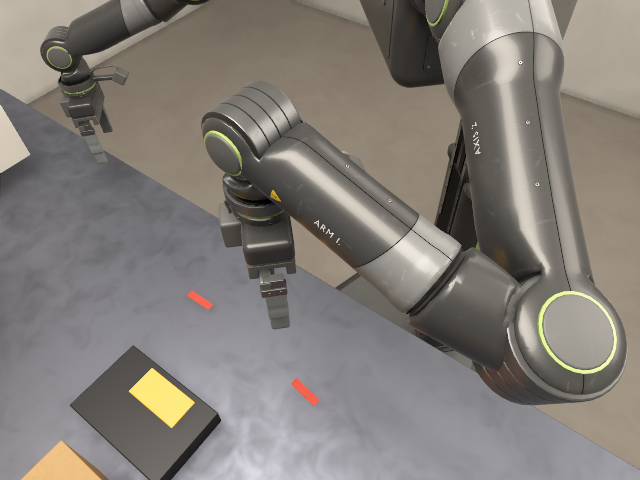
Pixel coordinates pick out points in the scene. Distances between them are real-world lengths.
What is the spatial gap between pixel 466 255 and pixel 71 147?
1147 mm

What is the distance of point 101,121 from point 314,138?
89.4cm

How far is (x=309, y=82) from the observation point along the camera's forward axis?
2.845 m

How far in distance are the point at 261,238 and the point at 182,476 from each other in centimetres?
48.8

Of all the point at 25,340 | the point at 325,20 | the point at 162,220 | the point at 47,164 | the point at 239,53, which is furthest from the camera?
the point at 325,20

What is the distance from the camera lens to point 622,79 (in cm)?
251.7

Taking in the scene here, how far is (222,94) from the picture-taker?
9.146 ft

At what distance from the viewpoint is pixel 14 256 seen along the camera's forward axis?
1038 mm

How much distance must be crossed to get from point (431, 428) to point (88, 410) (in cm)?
53.9

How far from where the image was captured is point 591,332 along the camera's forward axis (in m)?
0.357

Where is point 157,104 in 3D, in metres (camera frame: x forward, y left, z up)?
(2.741, 0.875, 0.729)

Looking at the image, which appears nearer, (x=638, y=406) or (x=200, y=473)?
(x=200, y=473)

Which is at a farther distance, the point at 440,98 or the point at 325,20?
the point at 325,20

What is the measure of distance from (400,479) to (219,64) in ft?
8.888

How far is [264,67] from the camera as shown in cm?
294.8

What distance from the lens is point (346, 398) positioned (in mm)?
836

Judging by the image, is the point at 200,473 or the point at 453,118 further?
the point at 453,118

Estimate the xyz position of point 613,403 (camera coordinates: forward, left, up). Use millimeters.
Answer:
(1663, -959, -534)

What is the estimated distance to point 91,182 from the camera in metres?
1.171

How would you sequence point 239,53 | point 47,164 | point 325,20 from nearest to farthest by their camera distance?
point 47,164 → point 239,53 → point 325,20

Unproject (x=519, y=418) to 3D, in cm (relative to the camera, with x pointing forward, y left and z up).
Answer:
(81.0, -31.8, -28.4)

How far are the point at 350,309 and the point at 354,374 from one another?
5.04 inches

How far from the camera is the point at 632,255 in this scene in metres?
2.042
